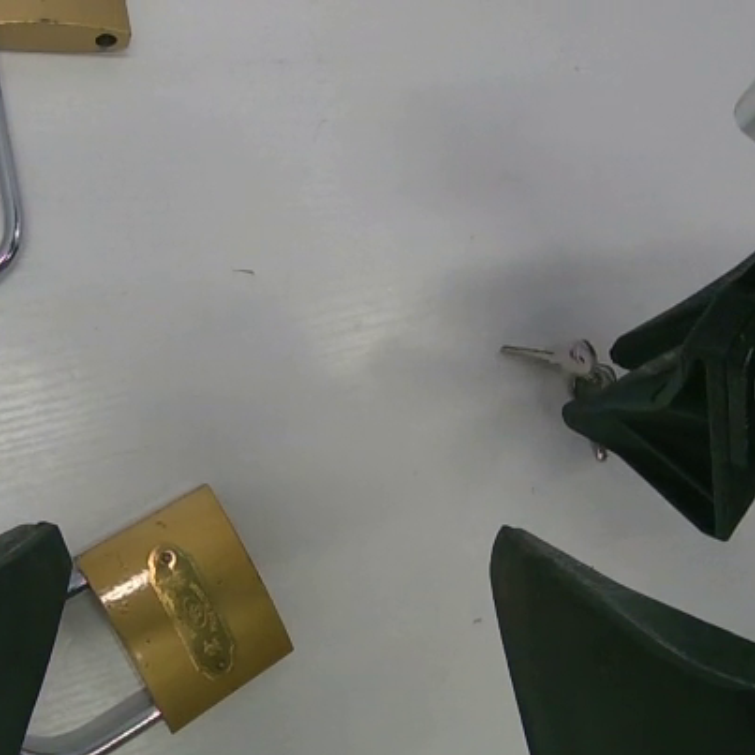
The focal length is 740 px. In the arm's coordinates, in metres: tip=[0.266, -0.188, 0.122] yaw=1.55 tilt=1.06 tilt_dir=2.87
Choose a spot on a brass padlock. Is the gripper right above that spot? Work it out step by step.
Brass padlock: pixel (182, 607)
Going straight down, the gripper lands at: (163, 538)
Offset right in the image ~ 0.006 m
Offset up in the image ~ -0.022 m
Image right, in the arm's axes = (cos(yaw), sin(yaw)) = (cos(1.55), sin(1.55)) = (0.021, 1.000)
Image up, in the arm's axes = (-sin(yaw), cos(yaw)) = (-1.000, 0.021)
Move = offset right * image right + offset up * image up = 0.006 * (0.021, 1.000) + (-0.022) * (-1.000, 0.021) = (0.022, 0.006) m
New position = tip + move = (0.266, -0.188) + (0.022, 0.006) = (0.288, -0.182) m
Distance to move = sqrt(0.022**2 + 0.006**2) = 0.023 m
Lined up (within 0.02 m)? 0.023 >= 0.02, so no
